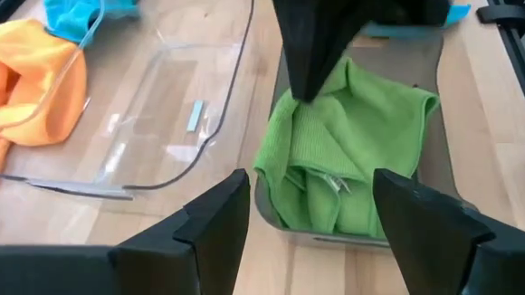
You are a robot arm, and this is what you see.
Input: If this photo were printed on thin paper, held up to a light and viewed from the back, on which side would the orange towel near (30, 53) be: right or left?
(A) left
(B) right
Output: B
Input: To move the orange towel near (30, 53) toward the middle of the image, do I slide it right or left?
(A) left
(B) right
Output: B
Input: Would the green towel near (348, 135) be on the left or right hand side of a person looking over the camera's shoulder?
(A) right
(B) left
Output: A
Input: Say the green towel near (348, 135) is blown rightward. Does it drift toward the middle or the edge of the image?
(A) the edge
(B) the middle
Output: A
